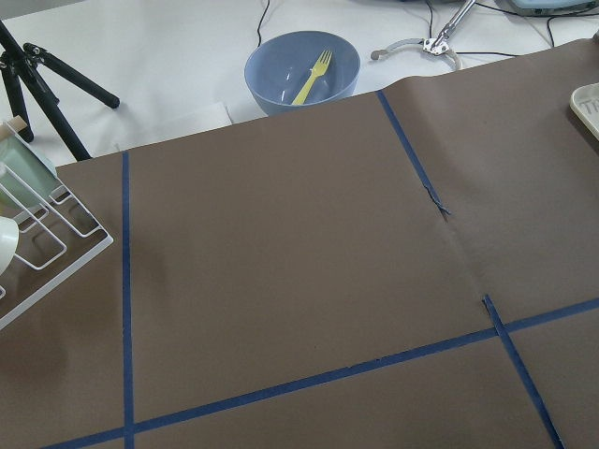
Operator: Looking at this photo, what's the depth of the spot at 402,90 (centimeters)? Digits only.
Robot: 66.1
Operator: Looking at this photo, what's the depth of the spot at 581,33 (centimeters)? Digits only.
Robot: 85.9
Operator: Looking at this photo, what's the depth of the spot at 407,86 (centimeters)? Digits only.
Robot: 66.2
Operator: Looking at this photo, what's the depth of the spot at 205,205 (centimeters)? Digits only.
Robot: 58.7
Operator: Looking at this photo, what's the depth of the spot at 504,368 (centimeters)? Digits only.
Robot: 44.0
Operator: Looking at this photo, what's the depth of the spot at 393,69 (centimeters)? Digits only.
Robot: 85.0
